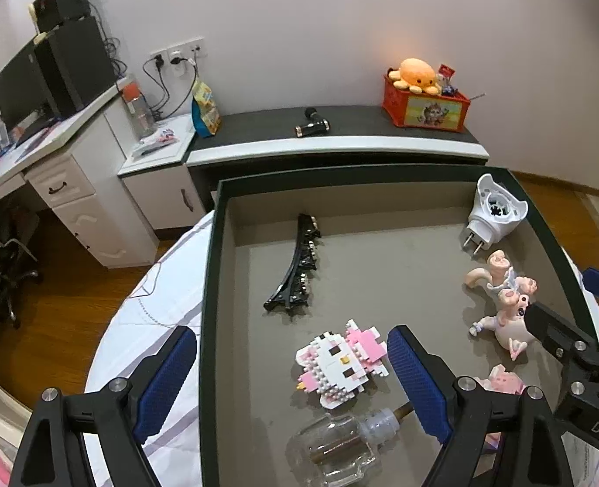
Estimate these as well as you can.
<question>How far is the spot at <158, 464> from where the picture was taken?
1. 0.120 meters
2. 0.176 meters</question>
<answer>1.</answer>
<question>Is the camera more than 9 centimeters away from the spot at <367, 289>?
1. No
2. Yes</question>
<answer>2.</answer>
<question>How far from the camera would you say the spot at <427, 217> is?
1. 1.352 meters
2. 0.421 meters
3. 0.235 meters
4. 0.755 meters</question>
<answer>3.</answer>
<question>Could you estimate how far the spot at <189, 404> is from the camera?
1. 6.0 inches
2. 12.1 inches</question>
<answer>1.</answer>
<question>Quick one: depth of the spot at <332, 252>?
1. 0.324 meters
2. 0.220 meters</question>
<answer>2.</answer>
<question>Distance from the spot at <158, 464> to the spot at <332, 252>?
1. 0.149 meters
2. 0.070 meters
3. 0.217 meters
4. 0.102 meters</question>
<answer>3.</answer>
